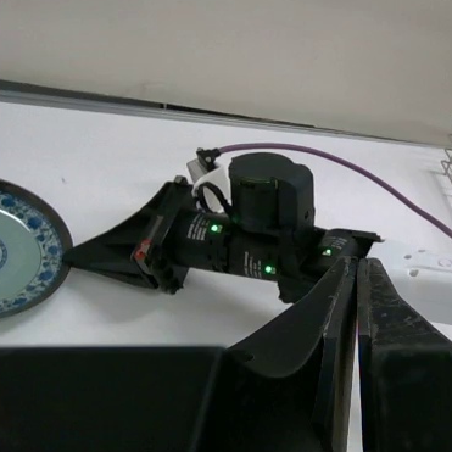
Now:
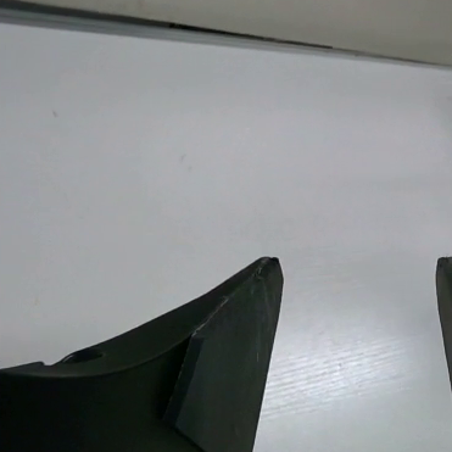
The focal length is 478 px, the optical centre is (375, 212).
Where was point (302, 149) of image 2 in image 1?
hidden
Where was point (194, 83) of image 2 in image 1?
[189, 156]
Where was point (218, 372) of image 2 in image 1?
on the gripper
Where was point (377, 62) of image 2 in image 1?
[354, 139]
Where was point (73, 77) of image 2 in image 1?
[80, 150]
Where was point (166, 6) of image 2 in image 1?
[165, 90]
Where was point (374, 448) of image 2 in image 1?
out of view
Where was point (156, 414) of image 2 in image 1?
on the gripper
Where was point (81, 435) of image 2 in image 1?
on the gripper
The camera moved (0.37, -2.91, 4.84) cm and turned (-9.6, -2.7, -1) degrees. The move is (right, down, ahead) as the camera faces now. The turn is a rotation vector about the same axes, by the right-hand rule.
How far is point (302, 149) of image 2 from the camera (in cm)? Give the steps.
Match in image 1: hidden, so can't triangulate
Estimated depth ≈ 58.0 cm
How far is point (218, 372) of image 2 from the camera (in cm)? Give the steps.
Match in image 1: it moves with the camera, so can't triangulate
Estimated depth ≈ 9.2 cm
